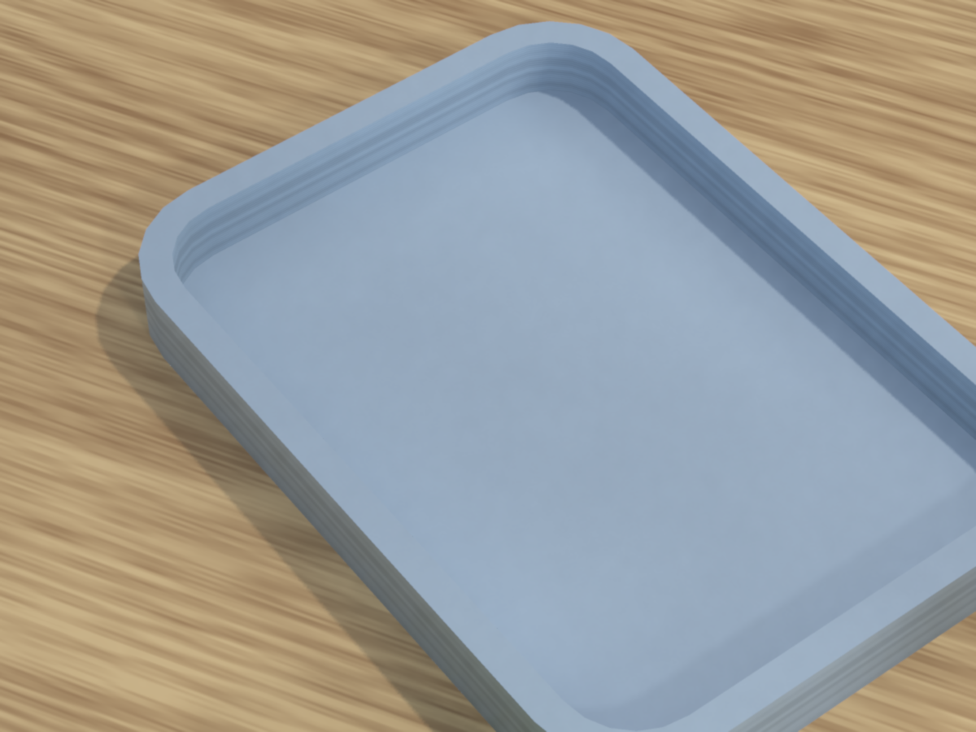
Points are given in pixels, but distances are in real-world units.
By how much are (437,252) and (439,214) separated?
0.47 inches

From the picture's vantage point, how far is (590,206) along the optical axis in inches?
24.53

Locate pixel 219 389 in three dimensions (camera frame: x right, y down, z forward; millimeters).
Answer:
(-57, 5, 576)

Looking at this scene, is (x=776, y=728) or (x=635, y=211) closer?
(x=776, y=728)

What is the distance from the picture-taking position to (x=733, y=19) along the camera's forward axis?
66.9 cm

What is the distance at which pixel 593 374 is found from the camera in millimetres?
590

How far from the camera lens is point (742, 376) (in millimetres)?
590

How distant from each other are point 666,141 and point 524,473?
0.099m

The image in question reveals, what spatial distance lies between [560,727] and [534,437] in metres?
0.085

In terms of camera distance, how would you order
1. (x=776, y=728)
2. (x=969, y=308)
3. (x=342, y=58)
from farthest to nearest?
(x=342, y=58), (x=969, y=308), (x=776, y=728)

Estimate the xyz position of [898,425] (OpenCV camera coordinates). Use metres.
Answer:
(0.088, 0.013, 0.581)

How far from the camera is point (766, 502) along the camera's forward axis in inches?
22.35

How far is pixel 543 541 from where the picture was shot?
56.1 centimetres

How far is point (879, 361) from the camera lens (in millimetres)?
593

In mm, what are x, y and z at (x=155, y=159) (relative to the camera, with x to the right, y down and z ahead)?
(-78, -49, 637)

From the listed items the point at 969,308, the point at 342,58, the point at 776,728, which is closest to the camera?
the point at 776,728

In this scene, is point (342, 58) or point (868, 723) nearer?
point (868, 723)

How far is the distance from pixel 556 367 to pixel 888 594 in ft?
0.320

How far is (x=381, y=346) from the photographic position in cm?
59.5

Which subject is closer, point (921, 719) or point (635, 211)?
point (921, 719)

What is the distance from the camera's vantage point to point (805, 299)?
0.605 meters

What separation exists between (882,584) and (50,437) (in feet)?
0.591

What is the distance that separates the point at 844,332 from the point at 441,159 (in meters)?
0.105
